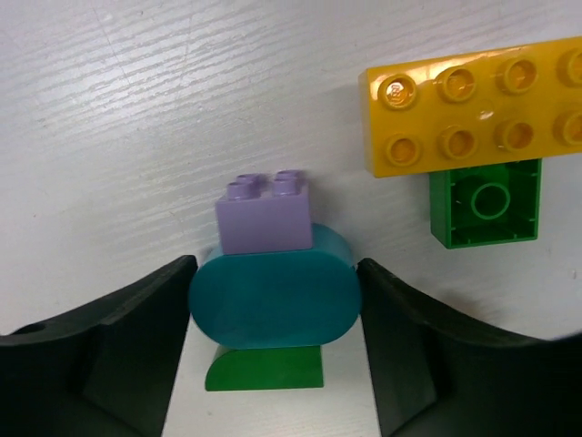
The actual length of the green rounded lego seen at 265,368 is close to 2 inches.
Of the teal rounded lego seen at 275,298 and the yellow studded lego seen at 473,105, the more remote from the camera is the teal rounded lego.
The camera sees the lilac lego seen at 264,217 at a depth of 5 inches.
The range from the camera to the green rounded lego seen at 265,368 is 5 inches.
